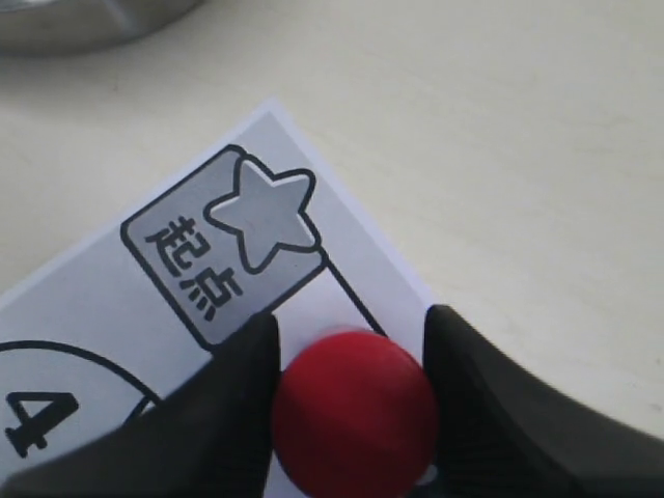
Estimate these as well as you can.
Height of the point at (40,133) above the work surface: 0.0 inches.
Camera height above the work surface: 6.6 inches.
